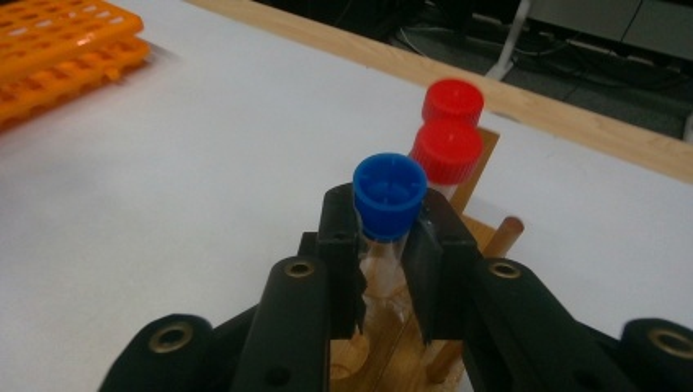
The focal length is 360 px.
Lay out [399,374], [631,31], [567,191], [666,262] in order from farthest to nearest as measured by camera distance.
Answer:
[631,31]
[567,191]
[666,262]
[399,374]

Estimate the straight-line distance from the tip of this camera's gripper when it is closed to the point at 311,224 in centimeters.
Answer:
13.9

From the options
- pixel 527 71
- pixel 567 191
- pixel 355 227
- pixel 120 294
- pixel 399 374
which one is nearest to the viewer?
pixel 355 227

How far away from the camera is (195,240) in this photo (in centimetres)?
23.6

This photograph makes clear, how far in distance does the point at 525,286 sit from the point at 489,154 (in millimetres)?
125

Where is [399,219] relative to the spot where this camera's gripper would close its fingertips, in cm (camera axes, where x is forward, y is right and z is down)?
(-4.1, 0.2, -0.2)

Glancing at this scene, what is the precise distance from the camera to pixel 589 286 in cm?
22.2

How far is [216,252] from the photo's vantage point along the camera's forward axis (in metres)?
0.231

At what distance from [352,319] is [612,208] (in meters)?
0.272

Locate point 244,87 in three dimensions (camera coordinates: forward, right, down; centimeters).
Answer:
(35.7, -10.2, -10.9)

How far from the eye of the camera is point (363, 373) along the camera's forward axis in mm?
104

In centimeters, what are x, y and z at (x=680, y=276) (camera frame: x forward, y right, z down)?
(22.9, 21.7, 5.3)

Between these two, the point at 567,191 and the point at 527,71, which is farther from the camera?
the point at 527,71

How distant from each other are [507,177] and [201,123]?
26.5 centimetres

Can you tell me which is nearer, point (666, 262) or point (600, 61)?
point (666, 262)

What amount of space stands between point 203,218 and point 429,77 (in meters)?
0.304

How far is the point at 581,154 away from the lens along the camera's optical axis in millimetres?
306

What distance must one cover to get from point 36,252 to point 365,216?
0.838 ft

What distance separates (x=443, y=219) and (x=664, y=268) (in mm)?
244

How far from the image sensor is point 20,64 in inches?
11.27

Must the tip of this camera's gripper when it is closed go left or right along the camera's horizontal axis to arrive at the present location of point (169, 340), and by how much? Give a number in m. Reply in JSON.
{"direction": "left", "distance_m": 0.036}

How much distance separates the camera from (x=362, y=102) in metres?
0.346

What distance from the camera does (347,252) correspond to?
0.073 m

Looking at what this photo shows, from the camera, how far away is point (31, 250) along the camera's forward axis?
227 mm

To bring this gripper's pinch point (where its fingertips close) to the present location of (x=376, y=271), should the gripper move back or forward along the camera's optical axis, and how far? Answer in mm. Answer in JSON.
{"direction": "back", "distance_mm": 21}

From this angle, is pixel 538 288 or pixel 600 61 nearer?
pixel 538 288

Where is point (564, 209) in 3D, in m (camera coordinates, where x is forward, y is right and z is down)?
(0.264, 0.163, 0.011)
